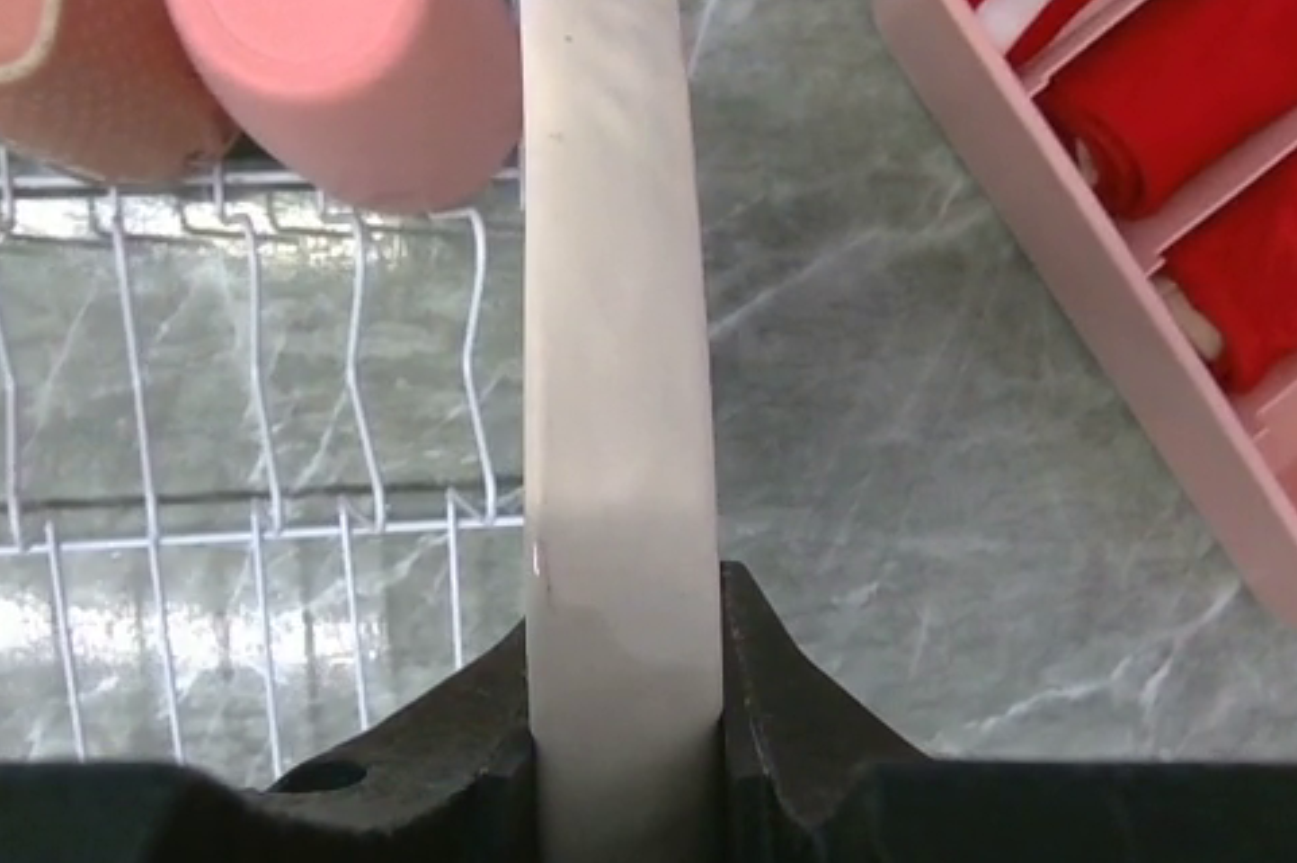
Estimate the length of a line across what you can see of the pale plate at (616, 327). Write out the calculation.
True size ≈ 1.6 cm
Edge pixels: (524, 471), (713, 468)
Size in the image = √((713 - 524)² + (471 - 468)²) = 189 px
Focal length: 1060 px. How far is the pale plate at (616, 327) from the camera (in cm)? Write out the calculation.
Distance from the camera = focal length · true size / size in the image = 1060 · 1.6 / 189 = 9.0 cm
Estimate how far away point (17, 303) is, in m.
0.33
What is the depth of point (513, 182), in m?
0.34
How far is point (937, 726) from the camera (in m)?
0.39
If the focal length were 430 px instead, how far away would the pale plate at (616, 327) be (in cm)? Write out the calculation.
Distance from the camera = focal length · true size / size in the image = 430 · 1.6 / 189 = 3.6 cm
